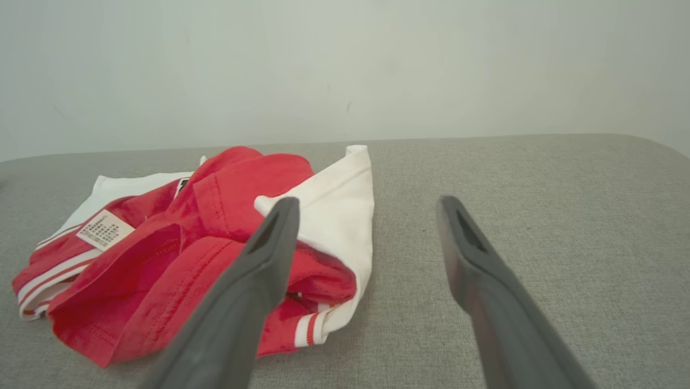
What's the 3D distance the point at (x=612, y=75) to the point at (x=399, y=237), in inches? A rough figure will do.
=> 20 inches
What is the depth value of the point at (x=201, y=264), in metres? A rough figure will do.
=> 0.21 metres
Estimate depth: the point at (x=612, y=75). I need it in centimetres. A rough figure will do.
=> 51 centimetres
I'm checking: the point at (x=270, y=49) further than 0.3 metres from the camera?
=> Yes
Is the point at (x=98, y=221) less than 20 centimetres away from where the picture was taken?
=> No
